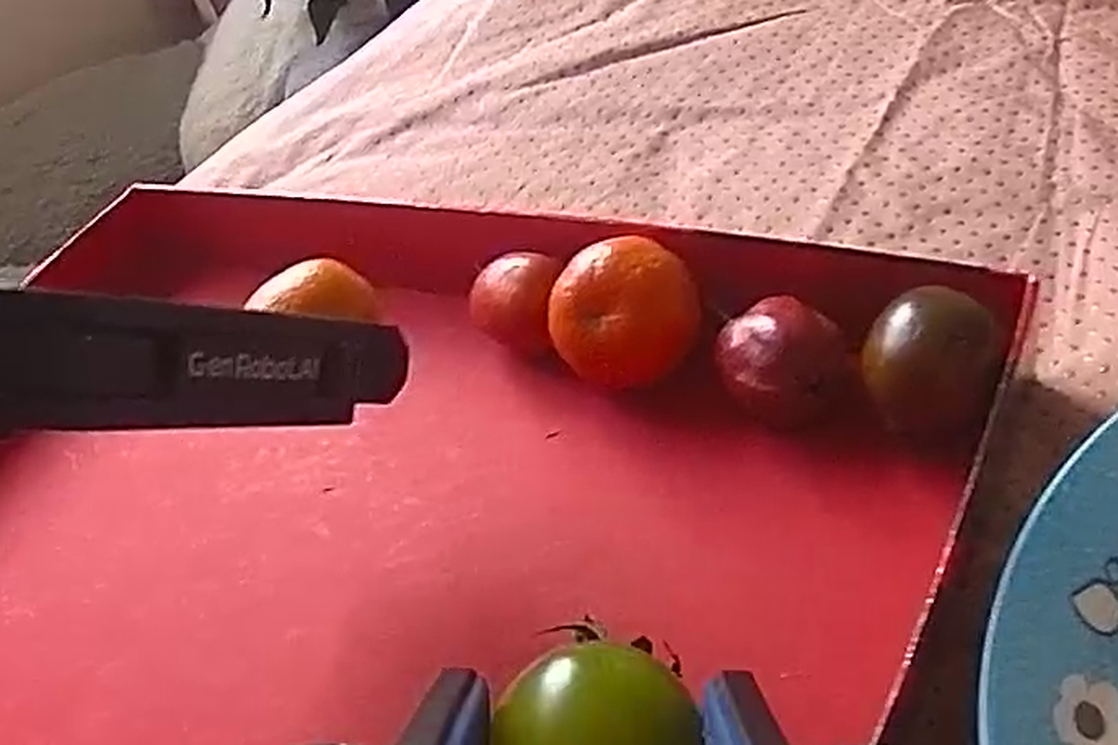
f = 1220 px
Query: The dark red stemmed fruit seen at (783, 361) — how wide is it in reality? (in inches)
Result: 1.3 in
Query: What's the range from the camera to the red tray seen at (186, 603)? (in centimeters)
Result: I'd say 32.0 cm.
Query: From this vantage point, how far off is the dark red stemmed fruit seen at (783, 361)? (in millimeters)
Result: Its depth is about 299 mm.
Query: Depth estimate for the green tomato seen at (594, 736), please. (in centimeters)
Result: Roughly 12.5 cm.
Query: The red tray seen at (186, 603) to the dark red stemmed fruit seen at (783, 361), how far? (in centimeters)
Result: It's about 17.4 cm.
